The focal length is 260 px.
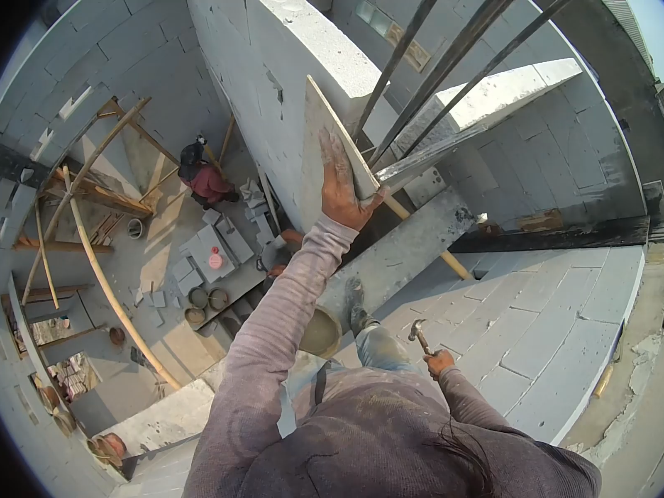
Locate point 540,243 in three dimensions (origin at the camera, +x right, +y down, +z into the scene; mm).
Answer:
(1287, -30, 1196)

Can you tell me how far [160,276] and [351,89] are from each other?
365.1 centimetres

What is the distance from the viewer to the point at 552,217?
117.8 cm

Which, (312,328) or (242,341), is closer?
(242,341)

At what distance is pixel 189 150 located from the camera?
1802 millimetres

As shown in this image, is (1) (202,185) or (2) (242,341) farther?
(1) (202,185)

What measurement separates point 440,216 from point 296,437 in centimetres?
151.1

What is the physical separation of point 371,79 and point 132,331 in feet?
6.068

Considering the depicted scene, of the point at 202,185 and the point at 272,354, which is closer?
the point at 272,354

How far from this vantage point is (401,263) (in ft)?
4.713

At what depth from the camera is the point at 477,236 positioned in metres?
1.876

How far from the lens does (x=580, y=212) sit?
0.945 meters

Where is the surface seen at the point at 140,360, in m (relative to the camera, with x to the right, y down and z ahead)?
(-3.172, 1.799, 2.986)

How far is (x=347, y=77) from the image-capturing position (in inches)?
11.83

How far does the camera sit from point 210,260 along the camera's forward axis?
2.388m

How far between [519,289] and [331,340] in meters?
1.029

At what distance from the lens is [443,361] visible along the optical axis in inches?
23.78

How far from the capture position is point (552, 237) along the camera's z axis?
44.58 inches

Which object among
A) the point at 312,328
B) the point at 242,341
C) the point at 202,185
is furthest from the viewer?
the point at 202,185

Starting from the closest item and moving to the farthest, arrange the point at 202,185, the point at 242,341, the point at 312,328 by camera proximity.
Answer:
the point at 242,341
the point at 312,328
the point at 202,185

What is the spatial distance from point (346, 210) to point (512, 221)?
5.908ft

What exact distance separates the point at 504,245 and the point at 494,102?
61.02 inches

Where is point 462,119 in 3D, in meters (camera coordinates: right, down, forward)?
(0.204, -0.209, 0.332)
